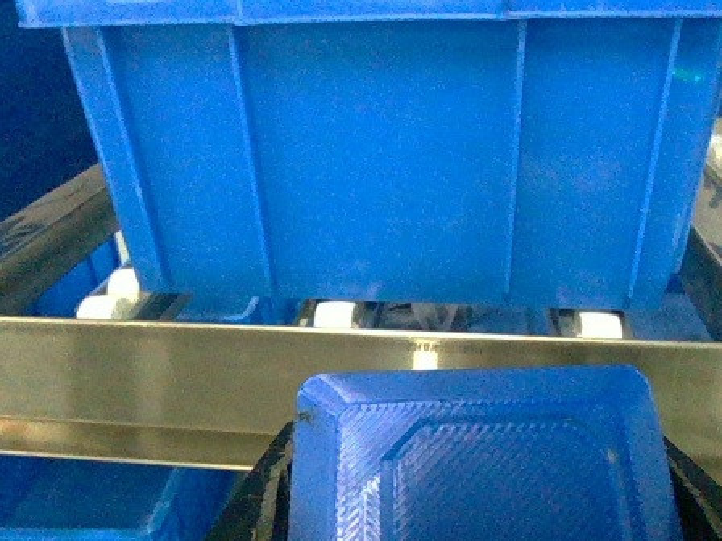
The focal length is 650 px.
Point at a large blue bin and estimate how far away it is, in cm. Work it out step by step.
Position in the image: (387, 139)
Edge pixels: (97, 149), (708, 142)
Span in pixels = √((708 - 97)² + (149 - 142)²) = 611 px
True span ≈ 30.8 cm
Distance = focal length · true span / span in pixels = 650 · 30.8 / 611 = 32.8 cm
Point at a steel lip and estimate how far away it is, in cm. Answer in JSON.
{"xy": [66, 382], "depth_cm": 36.2}
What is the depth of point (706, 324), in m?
0.385
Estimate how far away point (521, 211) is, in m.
0.335
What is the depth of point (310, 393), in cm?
7.7
